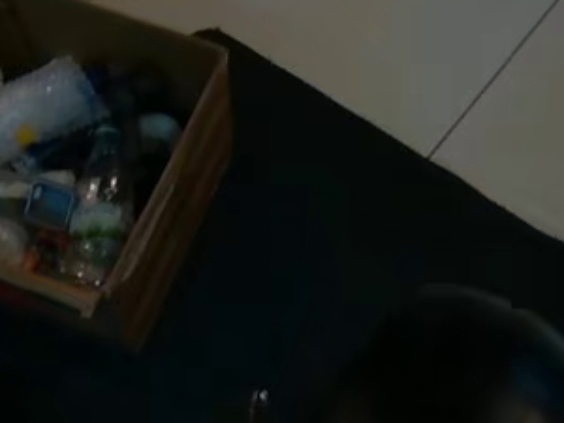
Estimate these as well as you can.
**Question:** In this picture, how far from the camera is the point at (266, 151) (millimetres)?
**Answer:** about 789 millimetres

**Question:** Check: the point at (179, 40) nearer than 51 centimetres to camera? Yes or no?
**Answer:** no

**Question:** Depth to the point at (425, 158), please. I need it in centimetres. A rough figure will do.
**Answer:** about 79 centimetres

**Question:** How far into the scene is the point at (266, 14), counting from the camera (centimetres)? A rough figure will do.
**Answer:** about 88 centimetres

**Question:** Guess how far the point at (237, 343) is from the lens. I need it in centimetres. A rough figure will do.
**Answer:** about 69 centimetres

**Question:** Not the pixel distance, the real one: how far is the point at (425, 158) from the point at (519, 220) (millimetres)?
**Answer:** about 113 millimetres

